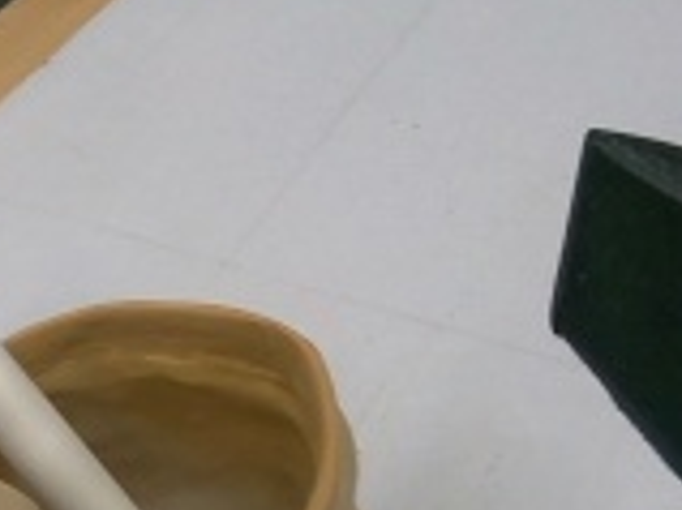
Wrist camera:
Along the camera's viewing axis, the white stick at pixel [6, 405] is 154 mm out.
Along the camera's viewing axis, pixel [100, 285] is 294 mm out.
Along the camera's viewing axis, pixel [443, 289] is 272 mm out.
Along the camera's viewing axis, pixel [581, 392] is 241 mm out.
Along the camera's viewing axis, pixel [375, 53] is 363 mm out.
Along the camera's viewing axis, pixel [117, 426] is 189 mm out.
